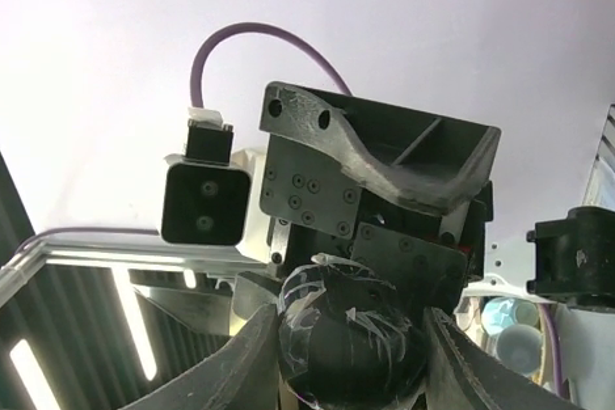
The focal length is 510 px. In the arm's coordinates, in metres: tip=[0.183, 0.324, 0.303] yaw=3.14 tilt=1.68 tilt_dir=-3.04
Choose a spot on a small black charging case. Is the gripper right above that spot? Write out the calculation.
Small black charging case: at (346, 353)
Spot straight below the gripper: (390, 316)
Offset right in the image ≈ -0.017 m
Offset up in the image ≈ -0.011 m
Image right, in the arm's axes = (cos(yaw), sin(yaw)) = (cos(3.14), sin(3.14)) = (-1.000, 0.002)
Image up, in the arm's axes = (-sin(yaw), cos(yaw)) = (-0.002, -1.000)
Move = offset right · image right + offset up · image up = -0.017 · (-1.000, 0.002) + (-0.011) · (-0.002, -1.000) = (0.017, 0.011) m
Goal = tip + move = (0.183, 0.324) + (0.017, 0.011) = (0.200, 0.335) m
Length of the move = √(0.017² + 0.011²) = 0.02025 m
Lined up (within 0.02 m)? 0.02025 ≥ 0.02, so no
